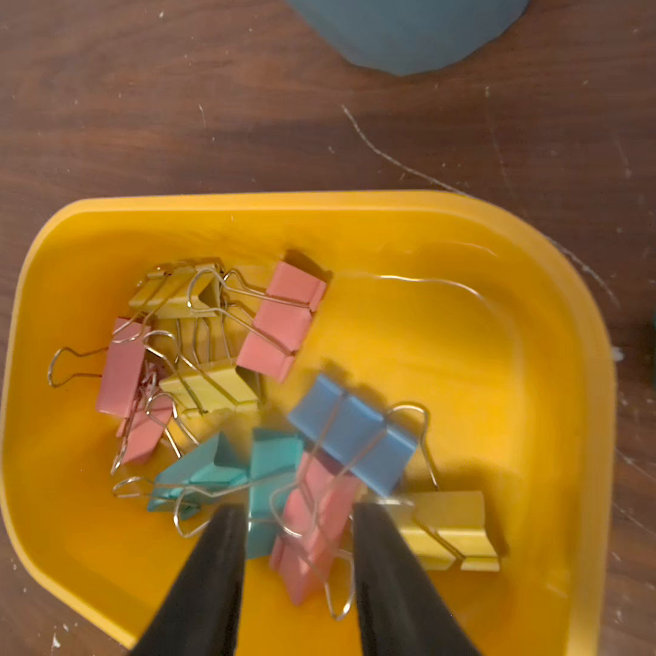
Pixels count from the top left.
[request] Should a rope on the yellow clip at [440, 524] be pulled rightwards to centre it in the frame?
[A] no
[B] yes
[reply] [A] no
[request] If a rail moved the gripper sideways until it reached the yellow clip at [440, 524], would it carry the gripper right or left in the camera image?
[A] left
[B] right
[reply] [B] right
